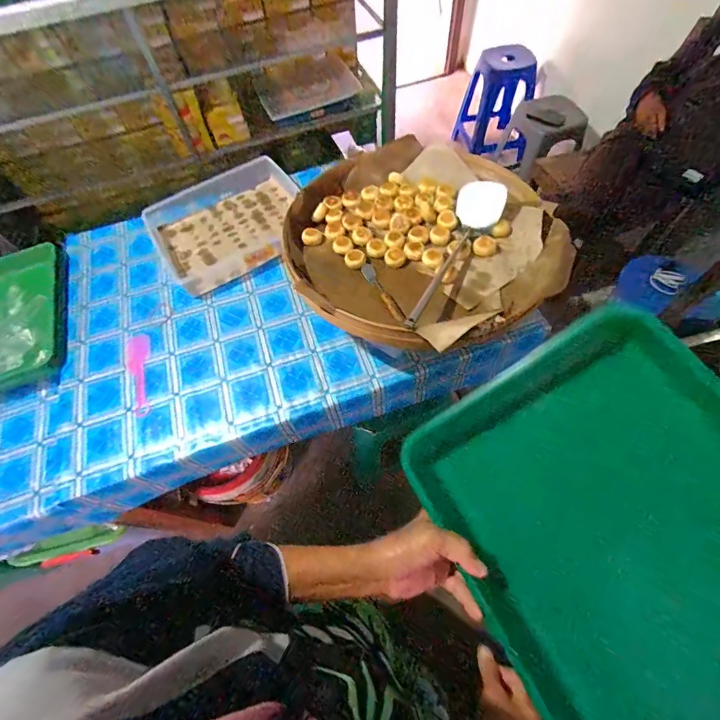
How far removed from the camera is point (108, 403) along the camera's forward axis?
0.750 metres

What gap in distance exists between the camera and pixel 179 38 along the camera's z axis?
116.7 centimetres

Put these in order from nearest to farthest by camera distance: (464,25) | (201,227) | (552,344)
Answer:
(552,344), (201,227), (464,25)

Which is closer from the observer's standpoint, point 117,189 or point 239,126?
point 239,126

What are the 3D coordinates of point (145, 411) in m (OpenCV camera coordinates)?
(-0.421, 0.100, 0.732)

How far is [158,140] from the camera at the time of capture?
1389 millimetres

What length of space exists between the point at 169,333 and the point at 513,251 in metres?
0.732

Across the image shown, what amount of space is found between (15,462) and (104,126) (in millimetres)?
1114

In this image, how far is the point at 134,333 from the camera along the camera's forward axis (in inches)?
32.73

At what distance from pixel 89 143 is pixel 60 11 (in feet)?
1.190

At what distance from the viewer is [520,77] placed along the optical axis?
176.4 centimetres

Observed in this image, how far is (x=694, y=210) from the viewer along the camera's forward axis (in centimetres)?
118.3

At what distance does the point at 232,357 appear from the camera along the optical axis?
77.7 centimetres

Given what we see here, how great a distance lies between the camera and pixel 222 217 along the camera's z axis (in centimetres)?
94.8

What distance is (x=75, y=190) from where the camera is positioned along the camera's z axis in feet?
4.533

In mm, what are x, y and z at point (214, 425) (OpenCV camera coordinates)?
(-278, 126, 712)

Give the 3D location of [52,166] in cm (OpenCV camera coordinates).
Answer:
(-105.1, -66.1, 127.0)

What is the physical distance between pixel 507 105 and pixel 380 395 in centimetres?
186.4

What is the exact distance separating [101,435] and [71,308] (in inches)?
12.53

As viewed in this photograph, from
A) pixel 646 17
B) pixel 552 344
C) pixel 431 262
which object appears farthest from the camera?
pixel 646 17

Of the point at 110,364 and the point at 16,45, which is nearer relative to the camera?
the point at 110,364

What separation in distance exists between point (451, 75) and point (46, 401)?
2.680 meters
